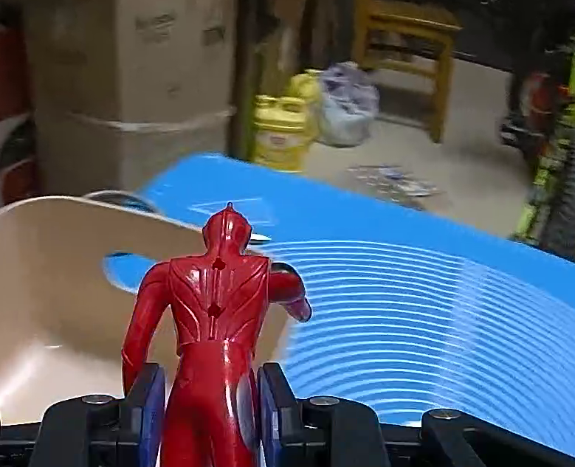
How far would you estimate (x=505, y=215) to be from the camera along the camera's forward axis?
5.114 feet

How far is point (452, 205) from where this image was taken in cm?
156.7

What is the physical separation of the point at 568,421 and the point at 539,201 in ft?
2.411

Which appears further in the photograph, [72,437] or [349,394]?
[349,394]

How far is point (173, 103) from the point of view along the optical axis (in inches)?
41.77

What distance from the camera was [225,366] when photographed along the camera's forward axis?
0.129 metres

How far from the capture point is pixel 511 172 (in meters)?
1.826

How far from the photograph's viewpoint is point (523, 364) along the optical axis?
1.376 feet

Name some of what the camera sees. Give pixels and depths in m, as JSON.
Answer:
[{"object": "blue mat", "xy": [474, 324], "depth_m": 0.456}]

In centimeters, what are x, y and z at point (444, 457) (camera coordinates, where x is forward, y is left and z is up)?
(7.9, -2.6, -3.4)

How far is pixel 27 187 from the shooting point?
3.701ft

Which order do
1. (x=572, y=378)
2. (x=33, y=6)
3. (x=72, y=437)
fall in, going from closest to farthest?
1. (x=72, y=437)
2. (x=572, y=378)
3. (x=33, y=6)

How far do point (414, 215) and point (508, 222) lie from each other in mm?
1064

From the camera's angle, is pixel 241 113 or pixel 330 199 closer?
pixel 330 199

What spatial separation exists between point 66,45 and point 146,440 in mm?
969

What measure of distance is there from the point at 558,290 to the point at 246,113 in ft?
3.313

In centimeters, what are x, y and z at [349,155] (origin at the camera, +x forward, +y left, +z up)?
(175.5, -20.1, 25.0)

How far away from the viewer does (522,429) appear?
36.3 cm
